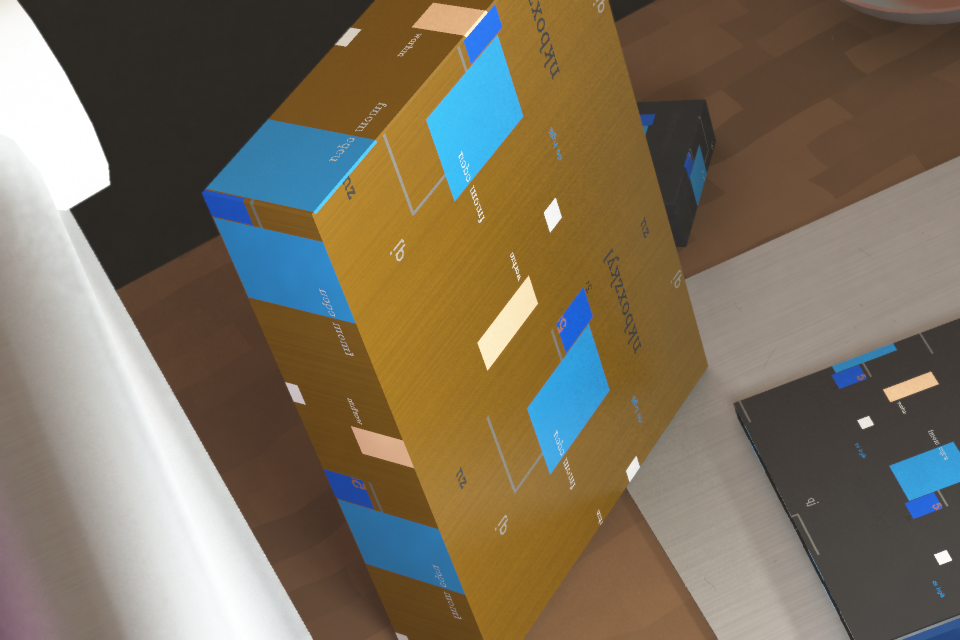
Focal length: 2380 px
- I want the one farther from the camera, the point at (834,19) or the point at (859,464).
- The point at (834,19)
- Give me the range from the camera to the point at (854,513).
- 103.2 centimetres
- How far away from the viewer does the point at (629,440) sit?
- 108.5 centimetres
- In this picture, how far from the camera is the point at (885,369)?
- 109.0 centimetres
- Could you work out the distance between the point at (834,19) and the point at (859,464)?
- 35.0 centimetres
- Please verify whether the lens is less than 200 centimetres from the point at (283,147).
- Yes
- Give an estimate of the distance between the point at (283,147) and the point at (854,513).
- 31.3 centimetres
